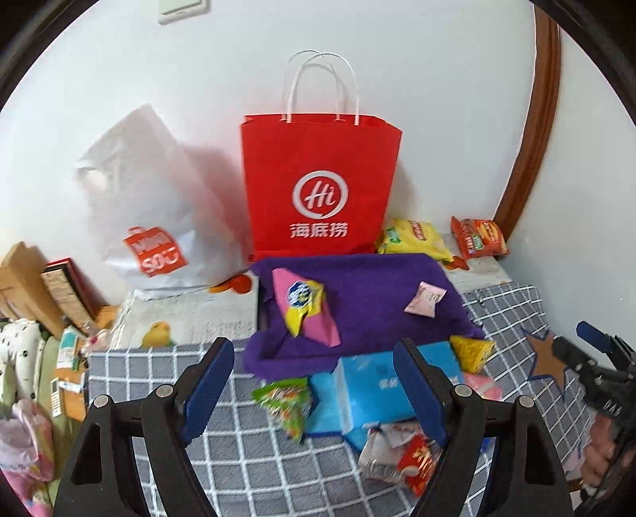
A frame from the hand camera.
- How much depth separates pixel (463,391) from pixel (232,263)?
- About 13.7in
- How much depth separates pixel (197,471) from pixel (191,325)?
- About 6.3in
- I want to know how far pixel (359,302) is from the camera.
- About 15.8in
